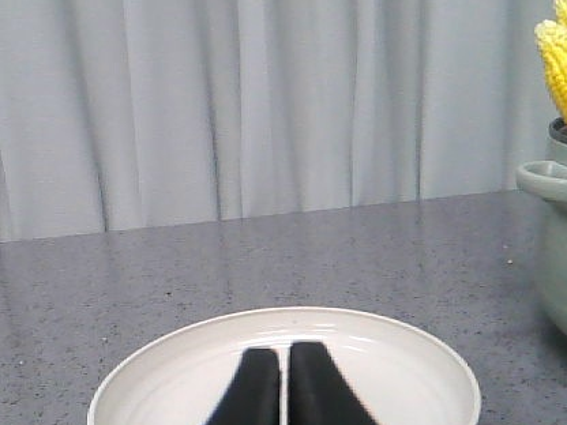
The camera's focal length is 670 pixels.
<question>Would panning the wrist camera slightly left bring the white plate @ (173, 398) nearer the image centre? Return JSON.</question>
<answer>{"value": "yes"}</answer>
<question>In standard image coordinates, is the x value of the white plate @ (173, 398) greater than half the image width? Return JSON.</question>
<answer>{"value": "no"}</answer>
